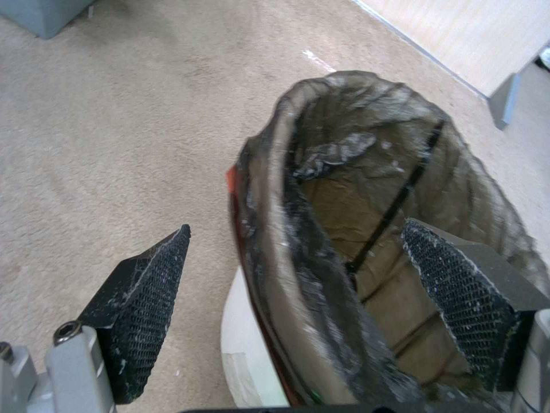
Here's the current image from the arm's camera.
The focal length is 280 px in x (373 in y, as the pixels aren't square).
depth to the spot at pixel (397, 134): 11.8 in.
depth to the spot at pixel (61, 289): 12.5 in.
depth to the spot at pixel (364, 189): 14.0 in.
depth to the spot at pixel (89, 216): 14.1 in.
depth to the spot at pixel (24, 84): 15.4 in.
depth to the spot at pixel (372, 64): 31.7 in.
